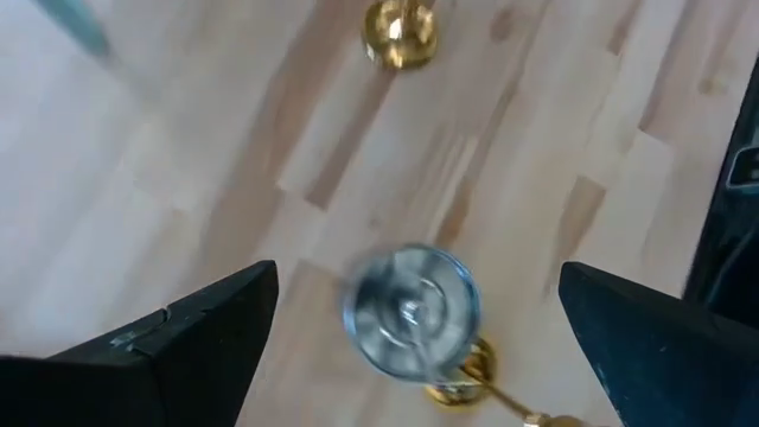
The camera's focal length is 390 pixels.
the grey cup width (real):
7.7 centimetres.
